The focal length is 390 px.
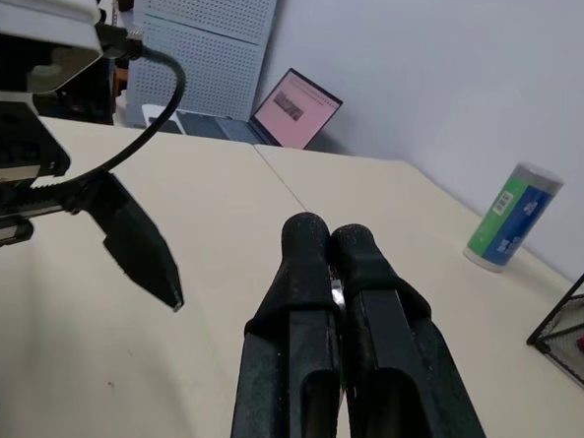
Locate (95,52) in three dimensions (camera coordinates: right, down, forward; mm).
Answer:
(-63, -54, 123)

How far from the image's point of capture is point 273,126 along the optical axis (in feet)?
3.758

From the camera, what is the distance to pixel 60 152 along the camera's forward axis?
0.507 feet

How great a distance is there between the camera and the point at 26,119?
14.7cm

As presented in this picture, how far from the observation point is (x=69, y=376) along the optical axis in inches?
9.16

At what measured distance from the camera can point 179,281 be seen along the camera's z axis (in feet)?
0.566

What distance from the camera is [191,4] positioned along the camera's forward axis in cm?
127.4

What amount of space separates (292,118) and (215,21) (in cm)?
52.9

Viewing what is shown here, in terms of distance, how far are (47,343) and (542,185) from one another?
0.537 meters

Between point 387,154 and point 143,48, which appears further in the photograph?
point 387,154

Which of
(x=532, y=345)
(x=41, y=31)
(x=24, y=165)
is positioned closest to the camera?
(x=41, y=31)

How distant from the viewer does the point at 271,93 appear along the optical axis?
48.46 inches

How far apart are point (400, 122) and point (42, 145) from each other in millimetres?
853

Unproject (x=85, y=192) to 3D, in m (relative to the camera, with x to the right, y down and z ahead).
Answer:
(-0.094, -0.012, 0.175)

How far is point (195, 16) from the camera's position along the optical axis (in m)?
1.296

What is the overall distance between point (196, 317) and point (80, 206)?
15.5 cm

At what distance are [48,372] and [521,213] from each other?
20.74 inches

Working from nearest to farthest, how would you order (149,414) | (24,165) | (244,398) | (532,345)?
(244,398), (24,165), (149,414), (532,345)

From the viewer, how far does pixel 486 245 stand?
0.532m

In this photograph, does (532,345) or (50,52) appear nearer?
(50,52)

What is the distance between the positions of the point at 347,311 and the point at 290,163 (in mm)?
602

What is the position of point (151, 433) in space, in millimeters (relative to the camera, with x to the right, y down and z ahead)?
(-80, 122, 220)

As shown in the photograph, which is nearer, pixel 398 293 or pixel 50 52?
pixel 398 293
